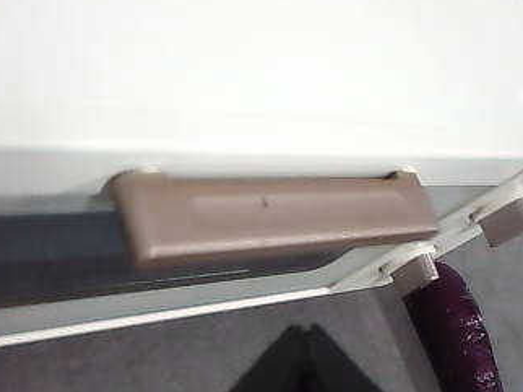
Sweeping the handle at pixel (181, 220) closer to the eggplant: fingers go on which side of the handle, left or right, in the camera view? left
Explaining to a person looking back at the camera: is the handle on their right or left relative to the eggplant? right
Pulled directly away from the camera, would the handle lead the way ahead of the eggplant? no
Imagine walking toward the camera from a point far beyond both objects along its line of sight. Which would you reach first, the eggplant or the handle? the eggplant
